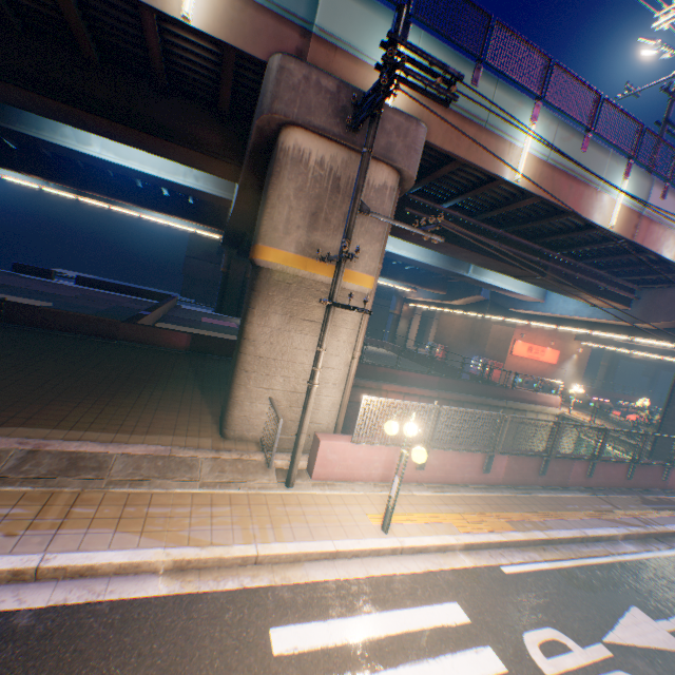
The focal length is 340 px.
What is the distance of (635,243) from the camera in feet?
44.8

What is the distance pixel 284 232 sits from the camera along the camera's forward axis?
26.7 feet

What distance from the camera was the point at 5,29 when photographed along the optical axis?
8.87 meters

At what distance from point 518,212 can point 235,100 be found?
1129cm

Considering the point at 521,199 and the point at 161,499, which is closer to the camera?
the point at 161,499

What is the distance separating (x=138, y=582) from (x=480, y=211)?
1570 cm

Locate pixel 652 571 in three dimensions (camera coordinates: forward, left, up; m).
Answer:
(7.94, -7.40, -5.49)

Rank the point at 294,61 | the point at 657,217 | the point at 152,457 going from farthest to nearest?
the point at 657,217, the point at 294,61, the point at 152,457

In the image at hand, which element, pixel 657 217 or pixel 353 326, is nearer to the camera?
pixel 353 326

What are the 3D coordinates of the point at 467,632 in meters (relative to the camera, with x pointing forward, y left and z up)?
(5.12, -1.98, -4.47)

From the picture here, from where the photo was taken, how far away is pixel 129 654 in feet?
12.5

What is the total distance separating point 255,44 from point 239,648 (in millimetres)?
11330

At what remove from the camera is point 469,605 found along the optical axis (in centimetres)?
563

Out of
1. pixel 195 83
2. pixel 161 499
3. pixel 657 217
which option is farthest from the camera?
pixel 657 217

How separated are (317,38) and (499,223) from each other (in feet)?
35.2

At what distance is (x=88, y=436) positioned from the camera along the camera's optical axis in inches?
285

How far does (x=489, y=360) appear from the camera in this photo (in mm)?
35250

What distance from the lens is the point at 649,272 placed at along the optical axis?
17297 millimetres

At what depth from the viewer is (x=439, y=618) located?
524 centimetres

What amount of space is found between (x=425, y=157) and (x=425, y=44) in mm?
2884

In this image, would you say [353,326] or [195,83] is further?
[195,83]

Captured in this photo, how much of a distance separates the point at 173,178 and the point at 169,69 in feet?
21.0

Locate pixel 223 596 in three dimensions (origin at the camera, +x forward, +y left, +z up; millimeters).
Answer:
(4758, 1613, -3650)
